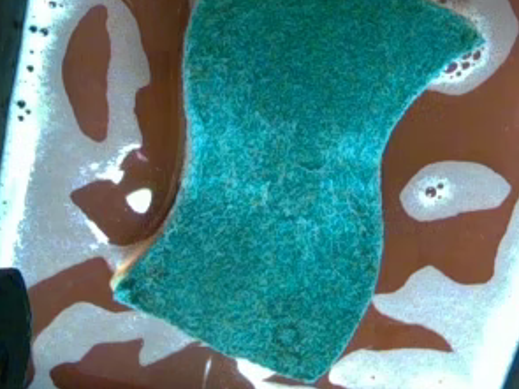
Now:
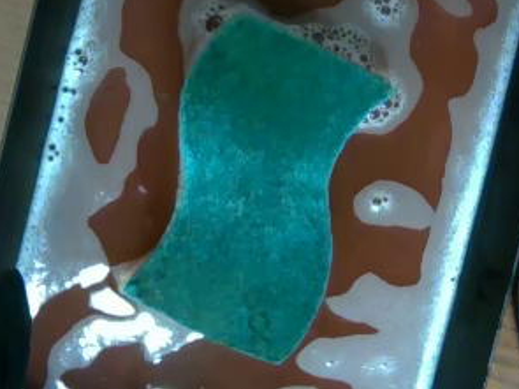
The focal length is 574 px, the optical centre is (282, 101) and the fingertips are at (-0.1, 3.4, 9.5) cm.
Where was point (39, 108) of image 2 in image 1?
out of view
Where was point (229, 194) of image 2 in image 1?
[250, 175]
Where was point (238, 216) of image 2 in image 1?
[261, 206]
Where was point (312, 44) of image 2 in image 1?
out of view
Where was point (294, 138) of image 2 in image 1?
[339, 103]
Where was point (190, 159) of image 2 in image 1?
[199, 126]
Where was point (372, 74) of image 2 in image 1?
[450, 15]
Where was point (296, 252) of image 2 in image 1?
[336, 248]
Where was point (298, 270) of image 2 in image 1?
[338, 270]
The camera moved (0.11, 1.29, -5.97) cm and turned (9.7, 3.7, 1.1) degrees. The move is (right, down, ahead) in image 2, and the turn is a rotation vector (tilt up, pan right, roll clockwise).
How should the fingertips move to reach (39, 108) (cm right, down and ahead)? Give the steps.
Same point in image 1: out of view, so can't triangulate
Estimated depth ~ 21.4 cm
Right of the camera = (x - centre x) * depth / focal length = (39 - 282) * 21.4 / 574 = -9.1 cm
Down from the camera = (y - centre y) * depth / focal length = (108 - 101) * 21.4 / 574 = 0.3 cm
Offset = (right, down, depth) - fingertips = (-9.1, 0.3, 21.4) - (-0.1, 3.4, 9.5) = (-9.0, -3.1, 11.9) cm
Between the fingers? no
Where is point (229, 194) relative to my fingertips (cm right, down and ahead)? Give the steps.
Same point in image 1: (250, 175)
Lens distortion: small
Corrected for the turn = (250, 175) rotated by (-9.7, -3.7, -1.1) degrees = (213, 279)
Shift in y = 279 - 194 = 85 px
Pixels from centre = 279 - 101 = 178 px
Depth = (focal length * move down - pixels from centre * move ahead) / shift = (574 * 1.29 - 178 * (-5.97)) / 85 = (740.46 - (-1062.66)) / 85 = 1803.12 / 85 = 21.2 cm
Right of the camera = (x - centre x) * depth / focal length = (229 - 282) * 21.2 / 574 = -2.0 cm
Down from the camera = (y - centre y) * depth / focal length = (194 - 101) * 21.2 / 574 = 3.4 cm
Offset = (right, down, depth) - fingertips = (-2.0, 3.4, 21.2) - (-0.1, 3.4, 9.5) = (-1.9, 0.0, 11.7) cm
Between the fingers? no
